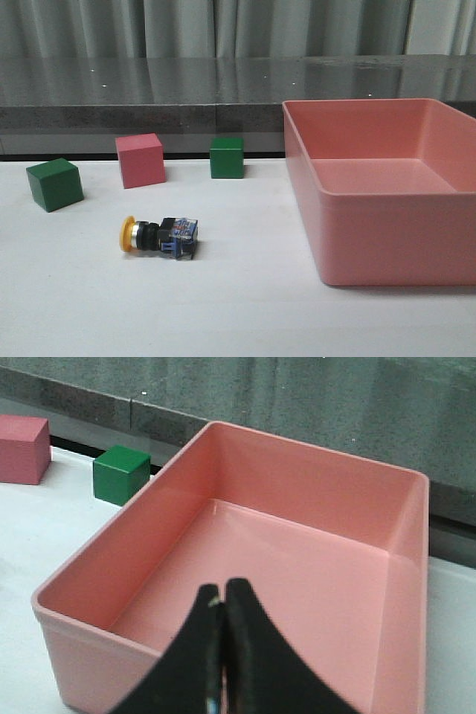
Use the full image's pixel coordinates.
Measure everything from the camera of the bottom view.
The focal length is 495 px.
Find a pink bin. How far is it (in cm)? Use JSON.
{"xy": [84, 587], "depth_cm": 35.9}
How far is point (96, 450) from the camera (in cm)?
65.2
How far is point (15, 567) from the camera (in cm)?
47.3
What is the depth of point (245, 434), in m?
0.54
